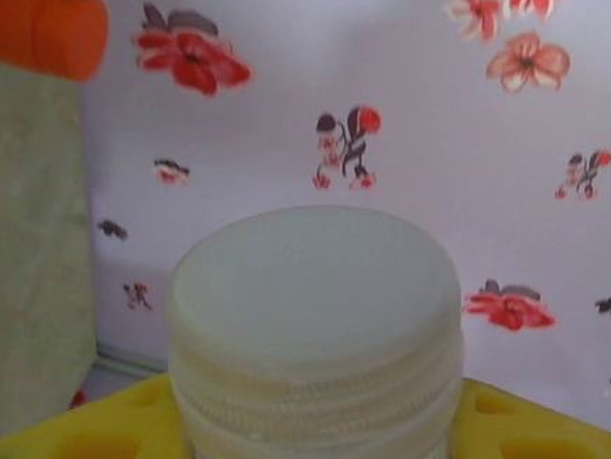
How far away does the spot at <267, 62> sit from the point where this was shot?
approximately 52.9cm
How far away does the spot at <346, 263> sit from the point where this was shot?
approximately 7.4cm
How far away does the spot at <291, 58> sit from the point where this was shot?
approximately 52.2cm
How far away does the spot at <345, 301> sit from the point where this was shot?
approximately 6.6cm
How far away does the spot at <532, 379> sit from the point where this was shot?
approximately 82.1cm
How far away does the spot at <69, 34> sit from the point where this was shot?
approximately 29.6cm
